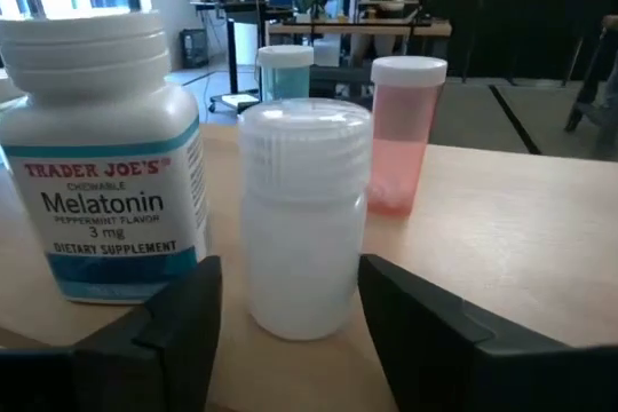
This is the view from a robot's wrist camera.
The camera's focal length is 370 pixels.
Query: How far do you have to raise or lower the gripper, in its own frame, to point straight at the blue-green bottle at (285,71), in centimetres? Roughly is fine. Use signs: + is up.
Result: 5
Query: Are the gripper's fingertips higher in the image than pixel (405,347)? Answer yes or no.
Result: Yes.
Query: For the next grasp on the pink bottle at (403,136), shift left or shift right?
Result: right
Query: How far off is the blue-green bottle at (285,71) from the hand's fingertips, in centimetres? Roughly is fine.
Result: 10
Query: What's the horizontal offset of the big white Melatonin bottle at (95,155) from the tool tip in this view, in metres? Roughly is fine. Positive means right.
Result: -0.05
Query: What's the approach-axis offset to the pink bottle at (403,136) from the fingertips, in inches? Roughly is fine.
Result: 2
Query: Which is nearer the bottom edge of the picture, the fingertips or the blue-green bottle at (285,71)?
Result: The fingertips.
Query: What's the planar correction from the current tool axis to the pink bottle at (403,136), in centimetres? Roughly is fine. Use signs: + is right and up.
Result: (5, 3)
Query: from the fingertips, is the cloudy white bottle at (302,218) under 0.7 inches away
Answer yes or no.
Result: No.
